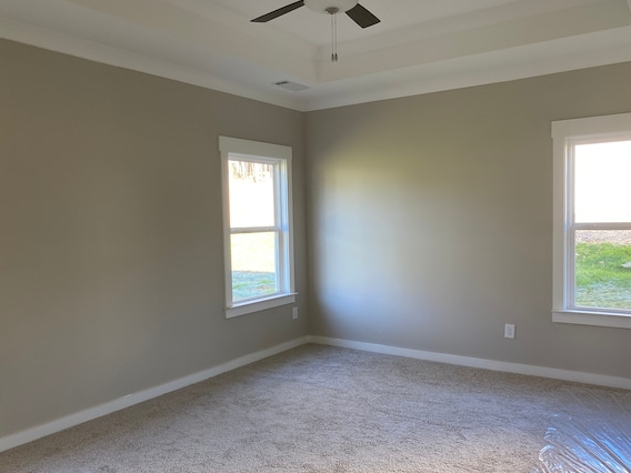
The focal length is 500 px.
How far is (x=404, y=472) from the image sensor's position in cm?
263

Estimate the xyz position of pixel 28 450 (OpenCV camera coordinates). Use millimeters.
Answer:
(-1687, 1257, 2946)

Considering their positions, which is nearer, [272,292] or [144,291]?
[144,291]

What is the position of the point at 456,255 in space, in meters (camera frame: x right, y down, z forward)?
(1.24, 0.17, 4.43)

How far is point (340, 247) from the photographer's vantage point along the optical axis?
16.8 feet

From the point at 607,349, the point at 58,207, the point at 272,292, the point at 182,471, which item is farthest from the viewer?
the point at 272,292

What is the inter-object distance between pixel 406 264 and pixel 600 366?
1.76 m

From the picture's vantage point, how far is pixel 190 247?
4.10 meters

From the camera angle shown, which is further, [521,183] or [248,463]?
[521,183]

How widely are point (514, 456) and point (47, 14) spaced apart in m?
3.63

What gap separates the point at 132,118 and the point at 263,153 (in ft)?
4.46

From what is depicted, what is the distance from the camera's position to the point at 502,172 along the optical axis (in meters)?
4.18

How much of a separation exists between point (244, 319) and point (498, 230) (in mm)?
2366

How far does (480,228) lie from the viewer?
4301 millimetres

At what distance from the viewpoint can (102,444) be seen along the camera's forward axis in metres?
3.01

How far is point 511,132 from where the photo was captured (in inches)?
162

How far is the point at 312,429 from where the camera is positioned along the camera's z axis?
10.4ft

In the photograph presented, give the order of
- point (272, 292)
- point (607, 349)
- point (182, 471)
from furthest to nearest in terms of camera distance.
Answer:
1. point (272, 292)
2. point (607, 349)
3. point (182, 471)

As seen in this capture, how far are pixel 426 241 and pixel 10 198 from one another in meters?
3.24

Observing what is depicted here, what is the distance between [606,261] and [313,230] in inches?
106

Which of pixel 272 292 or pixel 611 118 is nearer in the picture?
pixel 611 118

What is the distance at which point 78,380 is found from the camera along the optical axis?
11.0 ft

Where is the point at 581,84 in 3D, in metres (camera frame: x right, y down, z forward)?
(2.02, -1.15, 3.81)
